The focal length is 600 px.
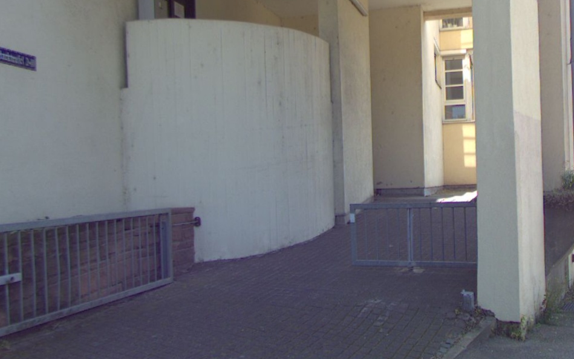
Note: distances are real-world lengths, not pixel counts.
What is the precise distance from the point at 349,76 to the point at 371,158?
77.7 inches

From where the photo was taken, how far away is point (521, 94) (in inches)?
218

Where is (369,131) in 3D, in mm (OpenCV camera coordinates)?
(1597, -892, 11477)

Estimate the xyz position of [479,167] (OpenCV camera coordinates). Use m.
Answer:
(1.77, -0.11, 5.35)

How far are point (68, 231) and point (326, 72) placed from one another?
4.97 meters

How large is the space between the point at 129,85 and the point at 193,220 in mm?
1931

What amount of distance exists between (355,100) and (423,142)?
3119mm

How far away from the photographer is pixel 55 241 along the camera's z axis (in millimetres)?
5613

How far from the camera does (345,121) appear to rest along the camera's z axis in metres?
9.75

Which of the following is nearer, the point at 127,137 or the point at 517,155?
the point at 517,155

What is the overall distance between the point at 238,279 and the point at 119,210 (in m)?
1.52

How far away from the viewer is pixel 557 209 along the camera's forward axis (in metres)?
6.57

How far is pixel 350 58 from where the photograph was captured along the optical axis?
10270 mm

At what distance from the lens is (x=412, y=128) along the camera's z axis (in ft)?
43.0

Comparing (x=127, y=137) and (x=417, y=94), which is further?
(x=417, y=94)

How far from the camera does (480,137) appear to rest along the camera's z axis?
17.6ft

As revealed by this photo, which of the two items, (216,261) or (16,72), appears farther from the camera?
(216,261)

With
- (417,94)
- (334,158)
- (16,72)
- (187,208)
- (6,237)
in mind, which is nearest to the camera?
(6,237)

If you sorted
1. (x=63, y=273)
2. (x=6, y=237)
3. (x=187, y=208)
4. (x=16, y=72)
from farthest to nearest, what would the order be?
(x=187, y=208)
(x=16, y=72)
(x=63, y=273)
(x=6, y=237)

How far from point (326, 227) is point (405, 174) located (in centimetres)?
452

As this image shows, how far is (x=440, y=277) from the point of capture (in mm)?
6284

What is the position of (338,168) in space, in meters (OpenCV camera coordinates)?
(0.84, -0.17, 9.67)

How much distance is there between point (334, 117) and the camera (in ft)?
31.9
